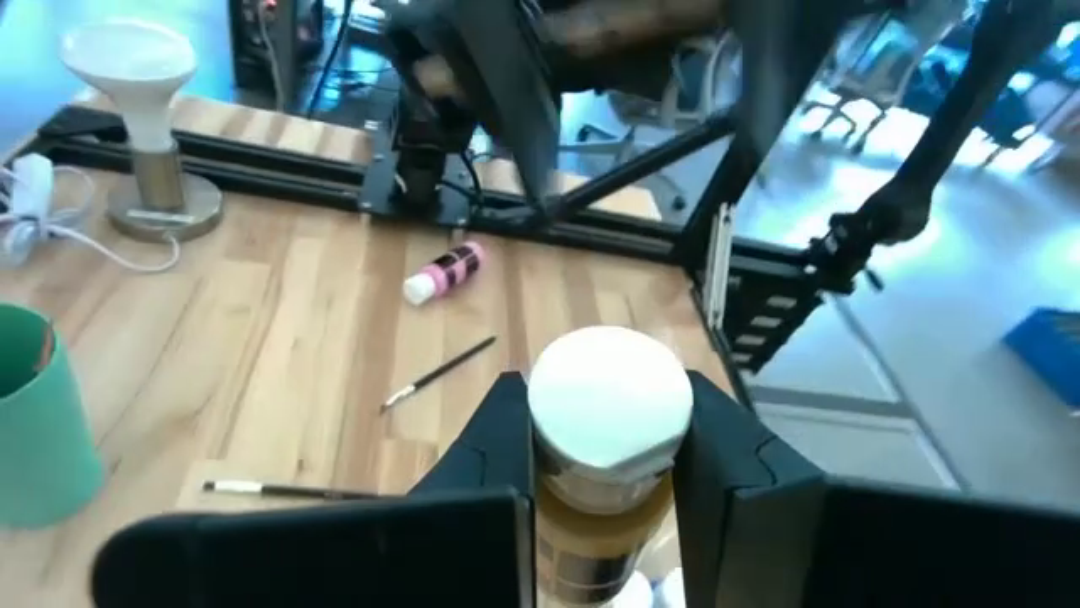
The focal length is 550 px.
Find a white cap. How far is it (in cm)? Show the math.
Pixel: (610, 382)
Endpoints: (596, 326), (632, 507)
Size in the image = sqrt((632 - 596)^2 + (507 - 326)^2) = 185 px
True size: about 3.2 cm
Depth = focal length * true size / size in the image = 550 * 3.2 / 185 = 9.5 cm
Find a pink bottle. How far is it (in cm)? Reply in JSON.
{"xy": [459, 262], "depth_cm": 57.5}
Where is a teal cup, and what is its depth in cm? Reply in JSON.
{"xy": [51, 463], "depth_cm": 30.7}
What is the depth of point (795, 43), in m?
0.166
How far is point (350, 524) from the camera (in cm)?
4.0
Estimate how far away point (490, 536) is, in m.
0.043
